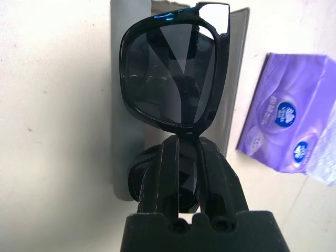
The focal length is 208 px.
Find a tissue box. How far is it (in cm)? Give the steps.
Pixel: (286, 122)
Edge pixels: (271, 167), (308, 55)
Apparent span = sqrt((308 - 271)**2 + (167 - 55)**2) = 118 px
Actual span ~ 11.4 cm
Depth = focal length * actual span / apparent span = 208 * 11.4 / 118 = 20.1 cm
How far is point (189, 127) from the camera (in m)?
0.116
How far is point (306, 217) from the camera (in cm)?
44.2
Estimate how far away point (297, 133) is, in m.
0.198
